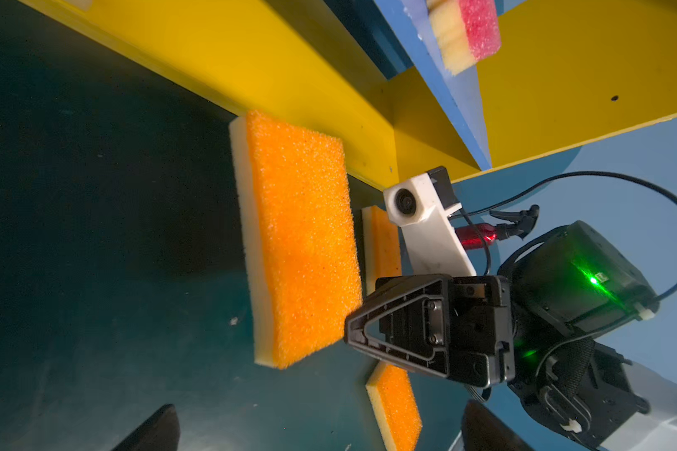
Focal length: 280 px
Input: Turned upside down, would this picture show the pink sponge seen at x=461, y=5 on the gripper's right?
A) no
B) yes
Output: A
Input: From the camera's view, the orange sponge seen at x=305, y=286 is on which side of the pink sponge seen at x=461, y=5: left or right?
A) right
B) left
Output: B
